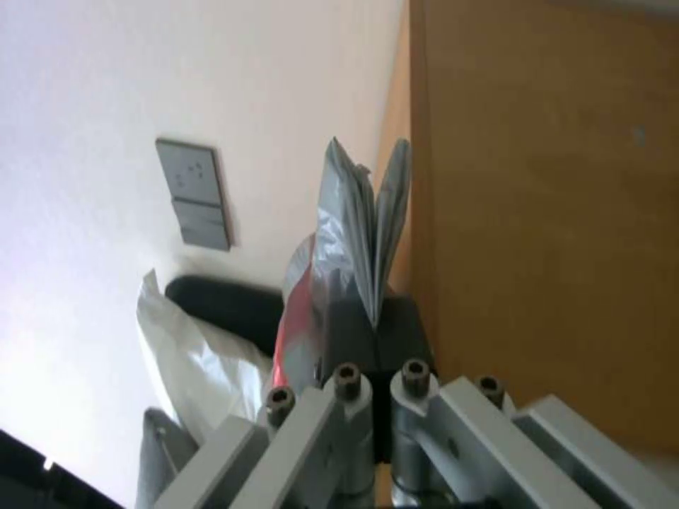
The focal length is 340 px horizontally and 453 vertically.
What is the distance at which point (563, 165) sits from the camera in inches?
8.22

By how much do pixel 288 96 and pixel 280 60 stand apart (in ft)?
0.120

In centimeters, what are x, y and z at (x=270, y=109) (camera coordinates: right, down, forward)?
(-9.0, -14.6, 45.7)

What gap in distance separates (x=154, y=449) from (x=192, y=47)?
1.676 feet

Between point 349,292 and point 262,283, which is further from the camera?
point 262,283

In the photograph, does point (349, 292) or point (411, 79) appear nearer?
point (349, 292)

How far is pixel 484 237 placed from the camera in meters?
0.173

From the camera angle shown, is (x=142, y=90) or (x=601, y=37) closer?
(x=601, y=37)

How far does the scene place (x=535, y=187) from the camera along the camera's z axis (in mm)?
196

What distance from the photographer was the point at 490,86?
0.243m

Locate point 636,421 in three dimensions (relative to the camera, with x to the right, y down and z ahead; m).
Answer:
(0.119, 0.049, 0.137)

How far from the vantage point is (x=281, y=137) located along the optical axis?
0.482 metres

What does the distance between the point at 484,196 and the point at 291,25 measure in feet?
0.964

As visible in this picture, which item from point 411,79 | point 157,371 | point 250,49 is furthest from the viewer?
point 157,371

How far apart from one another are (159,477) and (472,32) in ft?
2.221

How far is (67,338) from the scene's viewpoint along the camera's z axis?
94.9 centimetres

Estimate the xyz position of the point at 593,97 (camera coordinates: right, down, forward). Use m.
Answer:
(0.187, -0.088, 0.251)

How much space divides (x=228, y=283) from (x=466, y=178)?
607 mm

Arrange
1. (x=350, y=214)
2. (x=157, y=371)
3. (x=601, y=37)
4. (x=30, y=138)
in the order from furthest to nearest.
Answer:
(x=157, y=371) > (x=30, y=138) > (x=601, y=37) > (x=350, y=214)

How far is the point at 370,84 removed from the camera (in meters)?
0.417

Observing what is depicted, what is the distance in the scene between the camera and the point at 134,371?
3.395 feet

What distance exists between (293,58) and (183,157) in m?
0.223

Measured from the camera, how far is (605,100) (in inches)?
9.89
